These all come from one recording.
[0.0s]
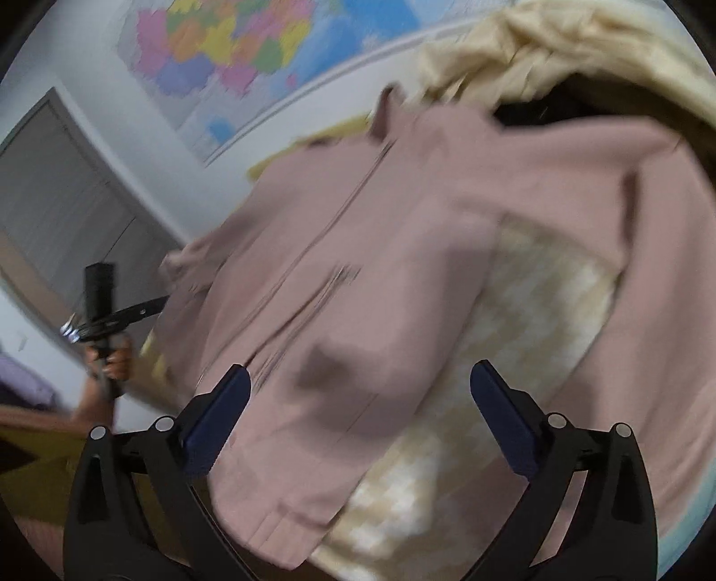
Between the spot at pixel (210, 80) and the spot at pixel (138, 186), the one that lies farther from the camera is the spot at pixel (138, 186).
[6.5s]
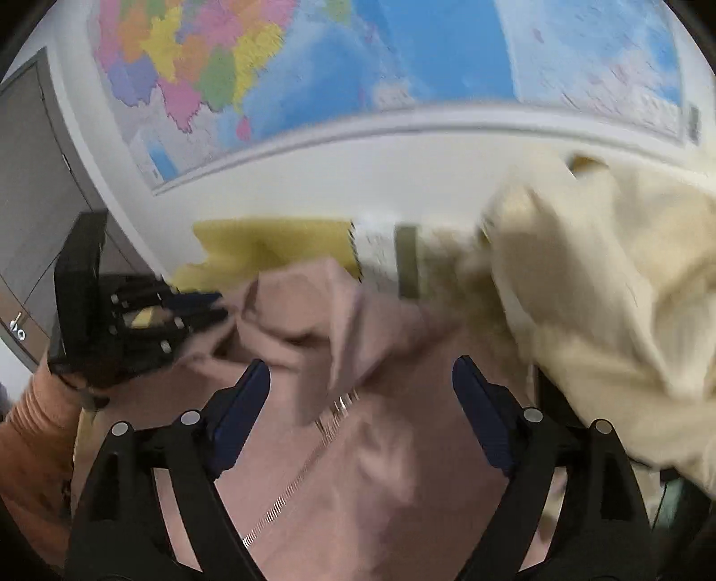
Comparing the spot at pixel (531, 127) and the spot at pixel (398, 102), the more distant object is the spot at pixel (398, 102).
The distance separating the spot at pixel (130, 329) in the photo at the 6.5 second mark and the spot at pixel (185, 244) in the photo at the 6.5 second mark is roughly 716 mm.
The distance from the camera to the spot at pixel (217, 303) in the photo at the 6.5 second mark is 245 mm.
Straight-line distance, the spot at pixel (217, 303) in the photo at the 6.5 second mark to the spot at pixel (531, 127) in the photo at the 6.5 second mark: 341 mm.
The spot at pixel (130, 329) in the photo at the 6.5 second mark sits 163 mm from the camera.
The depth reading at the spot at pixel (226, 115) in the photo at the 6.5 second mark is 310 mm.
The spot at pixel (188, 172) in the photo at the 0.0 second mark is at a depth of 837 mm.
